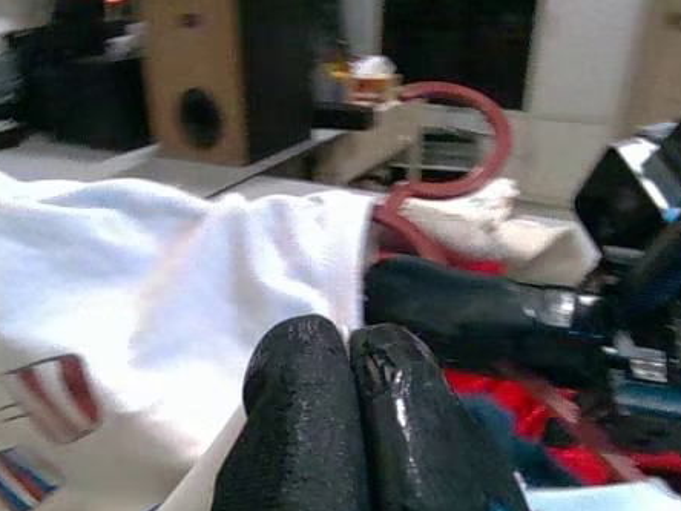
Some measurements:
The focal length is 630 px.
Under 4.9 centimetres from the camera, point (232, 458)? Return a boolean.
False

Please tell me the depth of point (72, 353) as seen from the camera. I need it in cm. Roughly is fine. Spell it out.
Twenty-two centimetres.

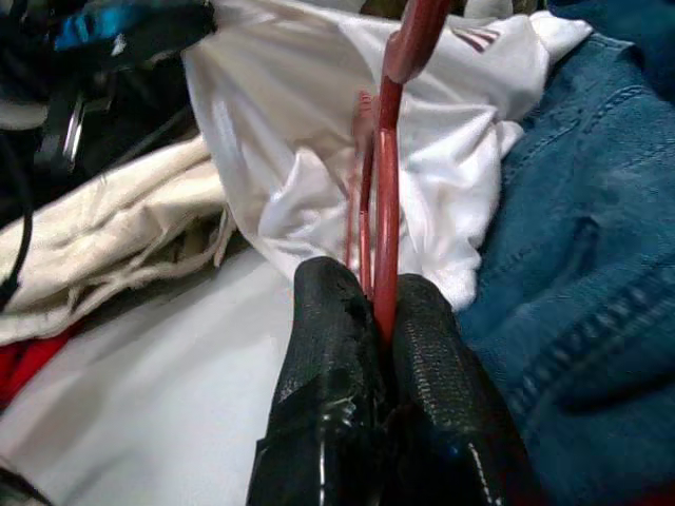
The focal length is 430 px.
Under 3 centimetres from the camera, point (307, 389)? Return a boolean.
False

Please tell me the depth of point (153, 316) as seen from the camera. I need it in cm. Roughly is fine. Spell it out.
Forty centimetres.

